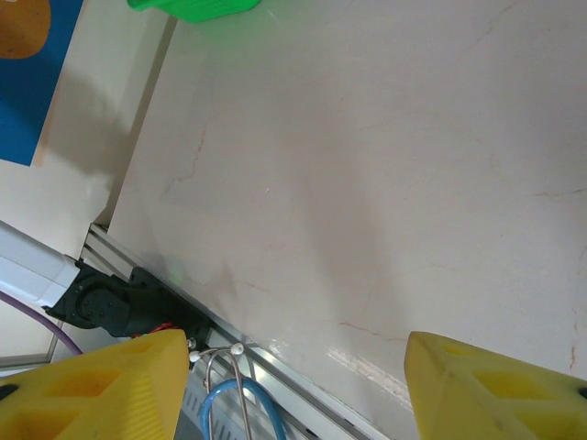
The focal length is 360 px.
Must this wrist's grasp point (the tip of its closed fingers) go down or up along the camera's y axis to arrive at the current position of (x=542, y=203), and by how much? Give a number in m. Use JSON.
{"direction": "up", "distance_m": 0.046}

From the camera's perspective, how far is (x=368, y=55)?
1.228ft

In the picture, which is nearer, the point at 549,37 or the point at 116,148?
the point at 549,37

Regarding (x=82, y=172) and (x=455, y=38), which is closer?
(x=455, y=38)

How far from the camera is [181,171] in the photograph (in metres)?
0.549

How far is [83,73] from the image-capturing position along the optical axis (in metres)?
0.630

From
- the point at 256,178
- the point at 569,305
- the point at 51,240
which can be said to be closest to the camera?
the point at 569,305

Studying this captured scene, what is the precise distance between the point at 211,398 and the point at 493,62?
0.423m

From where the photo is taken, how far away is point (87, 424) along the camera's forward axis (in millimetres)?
54

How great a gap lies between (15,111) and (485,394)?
730 mm

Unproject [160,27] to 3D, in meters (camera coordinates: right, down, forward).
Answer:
(-0.260, -0.380, 0.706)

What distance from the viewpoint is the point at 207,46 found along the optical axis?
1.874 feet

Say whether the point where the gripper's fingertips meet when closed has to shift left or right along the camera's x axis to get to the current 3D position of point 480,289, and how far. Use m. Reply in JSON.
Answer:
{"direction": "right", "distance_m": 0.141}

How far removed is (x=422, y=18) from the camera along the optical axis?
34.4 centimetres

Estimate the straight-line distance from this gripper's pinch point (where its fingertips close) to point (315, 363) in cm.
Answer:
27.1

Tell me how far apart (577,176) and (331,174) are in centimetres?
20.3

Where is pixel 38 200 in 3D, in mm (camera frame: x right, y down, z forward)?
(-447, -35, 631)

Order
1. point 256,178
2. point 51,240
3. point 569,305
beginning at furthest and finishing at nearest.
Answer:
1. point 51,240
2. point 256,178
3. point 569,305

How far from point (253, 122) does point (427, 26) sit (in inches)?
8.92

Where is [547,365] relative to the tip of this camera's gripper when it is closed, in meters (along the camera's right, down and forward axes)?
(0.168, 0.063, 0.143)

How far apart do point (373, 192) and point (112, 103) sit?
572mm

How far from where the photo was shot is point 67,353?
66.2 centimetres

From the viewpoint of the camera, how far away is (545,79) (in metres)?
0.269

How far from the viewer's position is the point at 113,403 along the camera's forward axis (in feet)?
0.196

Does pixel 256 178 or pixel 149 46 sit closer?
pixel 256 178

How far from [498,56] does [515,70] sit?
2.0cm

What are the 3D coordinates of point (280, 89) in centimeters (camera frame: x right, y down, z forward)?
(-1.4, -16.2, 44.7)
